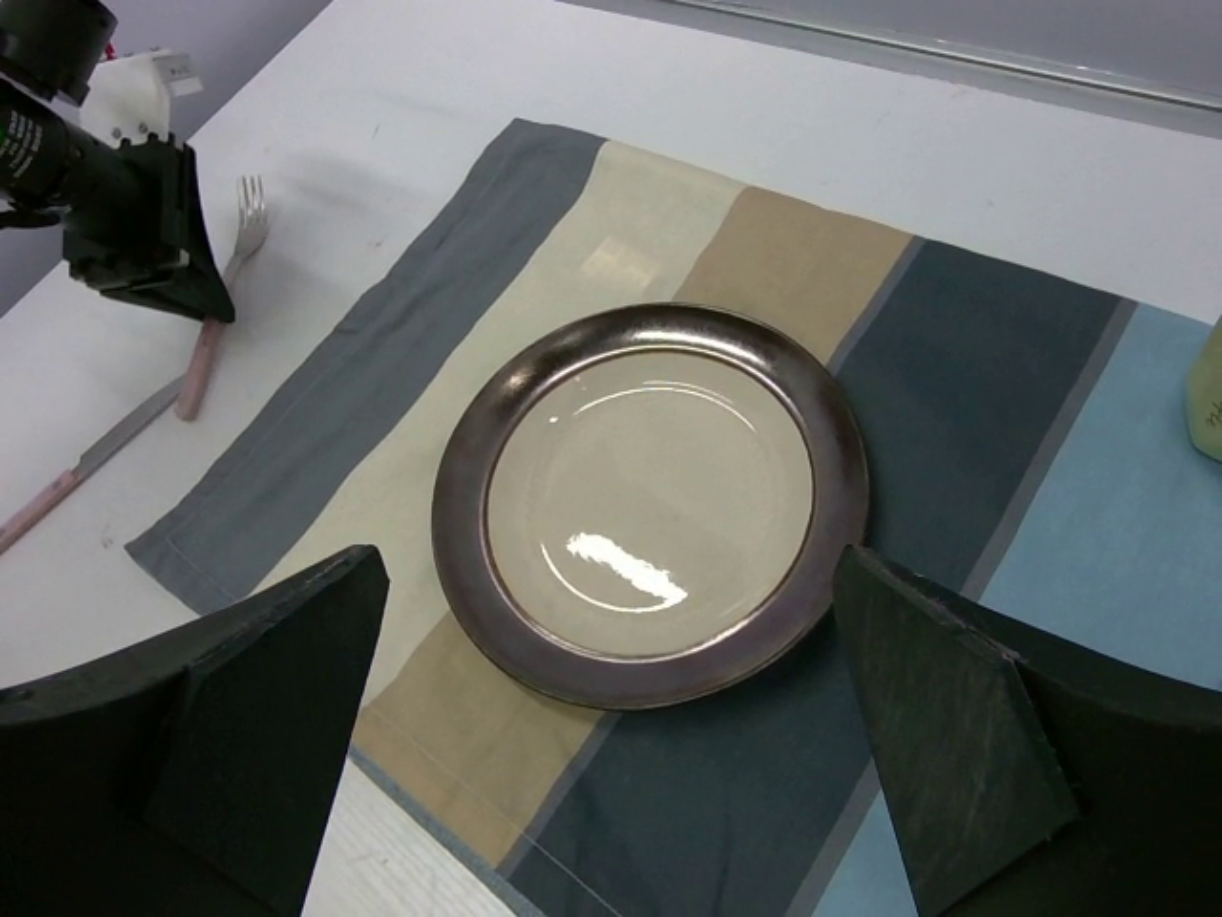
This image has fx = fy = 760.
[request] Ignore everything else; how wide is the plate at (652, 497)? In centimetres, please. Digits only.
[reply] 22.2
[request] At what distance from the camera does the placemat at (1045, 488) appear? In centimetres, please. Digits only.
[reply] 35.5
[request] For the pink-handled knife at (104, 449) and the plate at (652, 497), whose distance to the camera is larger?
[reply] pink-handled knife
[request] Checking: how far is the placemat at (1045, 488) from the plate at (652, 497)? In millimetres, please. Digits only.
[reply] 189
